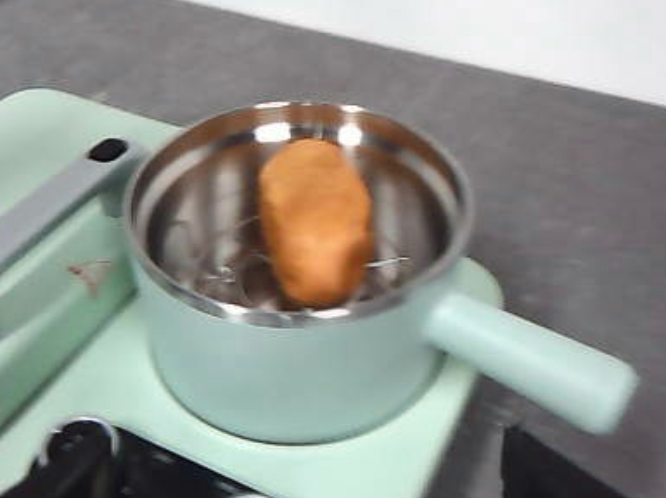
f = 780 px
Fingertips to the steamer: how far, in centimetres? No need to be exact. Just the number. 18
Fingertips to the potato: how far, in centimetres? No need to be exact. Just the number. 23
